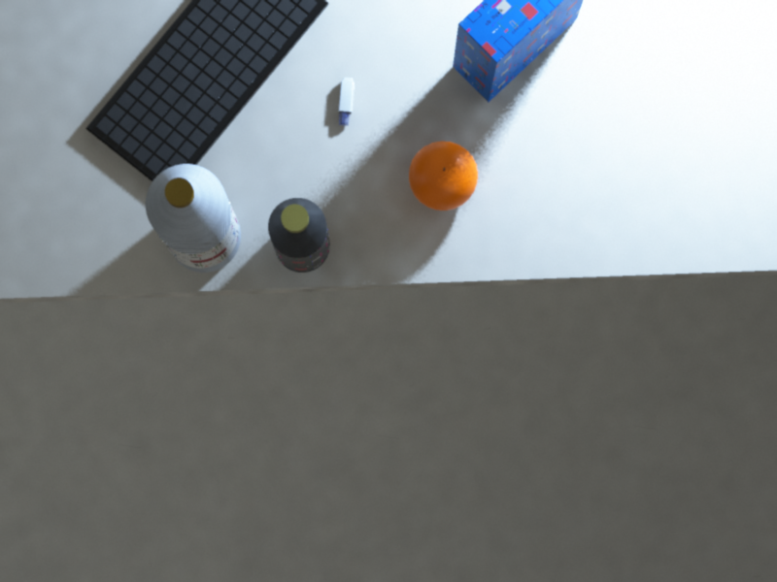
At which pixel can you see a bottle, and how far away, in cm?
[193,217], 228.6 cm

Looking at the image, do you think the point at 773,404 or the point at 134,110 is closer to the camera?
the point at 134,110

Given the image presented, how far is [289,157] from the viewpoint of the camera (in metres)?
2.568

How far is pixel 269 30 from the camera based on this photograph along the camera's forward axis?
8.432 feet

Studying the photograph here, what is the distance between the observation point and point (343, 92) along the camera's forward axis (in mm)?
2563

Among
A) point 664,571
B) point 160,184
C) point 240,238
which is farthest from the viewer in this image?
point 664,571

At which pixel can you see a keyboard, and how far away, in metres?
(199, 80), 2.562 metres

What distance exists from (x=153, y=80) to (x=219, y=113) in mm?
88

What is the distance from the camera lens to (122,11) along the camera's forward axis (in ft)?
8.498

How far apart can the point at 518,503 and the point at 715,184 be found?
894mm

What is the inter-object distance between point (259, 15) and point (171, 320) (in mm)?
876

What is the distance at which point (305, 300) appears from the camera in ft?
10.985

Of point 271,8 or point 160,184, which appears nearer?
point 160,184

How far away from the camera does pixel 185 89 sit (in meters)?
2.564

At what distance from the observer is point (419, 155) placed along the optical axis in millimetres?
2510

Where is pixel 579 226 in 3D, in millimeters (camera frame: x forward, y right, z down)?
(2558, 228, -77)

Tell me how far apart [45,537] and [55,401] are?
0.211m

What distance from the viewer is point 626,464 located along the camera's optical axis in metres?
3.317

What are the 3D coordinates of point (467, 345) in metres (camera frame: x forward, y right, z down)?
(3.339, 0.123, 0.085)
